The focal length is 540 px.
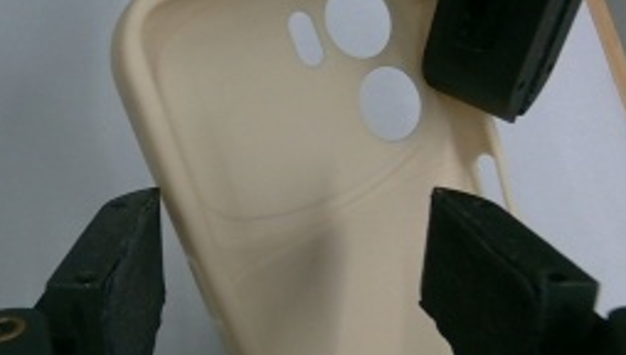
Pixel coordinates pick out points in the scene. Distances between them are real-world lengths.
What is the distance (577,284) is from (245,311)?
2.52 inches

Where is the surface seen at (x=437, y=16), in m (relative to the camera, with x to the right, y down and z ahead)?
(0.028, -0.037, 0.128)

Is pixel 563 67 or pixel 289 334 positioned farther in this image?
pixel 563 67

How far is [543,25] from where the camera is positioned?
117mm

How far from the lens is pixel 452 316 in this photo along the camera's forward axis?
9.1cm

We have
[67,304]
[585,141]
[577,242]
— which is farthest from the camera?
[585,141]

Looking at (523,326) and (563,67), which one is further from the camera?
(563,67)

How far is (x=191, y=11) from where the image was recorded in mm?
112

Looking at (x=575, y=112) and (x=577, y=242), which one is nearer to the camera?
(x=577, y=242)

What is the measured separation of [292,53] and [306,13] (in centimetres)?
1.1

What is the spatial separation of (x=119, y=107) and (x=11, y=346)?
14.9cm

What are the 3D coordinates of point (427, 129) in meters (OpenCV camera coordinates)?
(0.029, -0.012, 0.142)

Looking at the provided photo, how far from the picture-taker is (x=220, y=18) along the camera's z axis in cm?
11.8

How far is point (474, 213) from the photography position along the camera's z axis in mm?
91

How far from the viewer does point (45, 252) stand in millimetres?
159

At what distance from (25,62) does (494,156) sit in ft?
0.507

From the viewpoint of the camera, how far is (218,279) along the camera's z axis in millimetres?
104

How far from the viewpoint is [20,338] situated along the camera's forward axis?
58mm

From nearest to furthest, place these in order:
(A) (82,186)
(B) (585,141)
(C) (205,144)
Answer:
(C) (205,144)
(A) (82,186)
(B) (585,141)

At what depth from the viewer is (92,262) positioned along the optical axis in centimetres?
6.9

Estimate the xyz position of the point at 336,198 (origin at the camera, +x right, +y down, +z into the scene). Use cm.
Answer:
(0.5, 0.5, 13.0)
